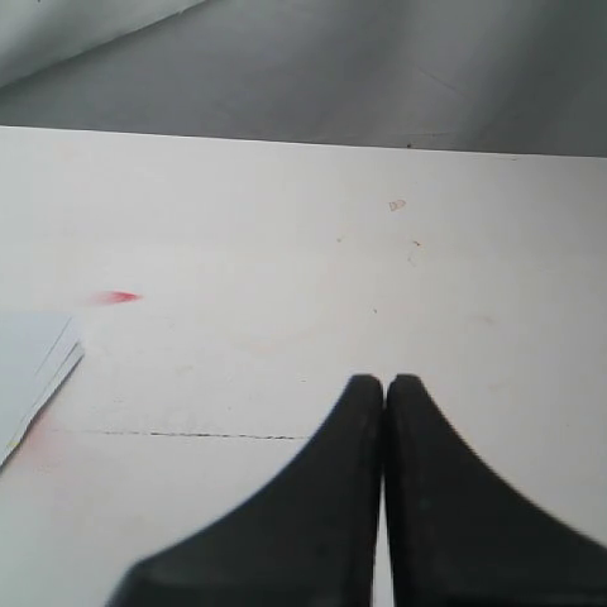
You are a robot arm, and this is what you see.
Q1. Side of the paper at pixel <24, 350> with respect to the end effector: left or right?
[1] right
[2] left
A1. [2] left

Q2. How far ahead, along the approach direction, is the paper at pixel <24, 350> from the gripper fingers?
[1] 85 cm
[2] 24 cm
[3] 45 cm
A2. [2] 24 cm

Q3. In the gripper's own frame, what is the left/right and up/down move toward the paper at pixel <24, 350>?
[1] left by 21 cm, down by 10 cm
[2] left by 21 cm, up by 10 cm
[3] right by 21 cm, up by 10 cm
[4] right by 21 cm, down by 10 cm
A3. [1] left by 21 cm, down by 10 cm

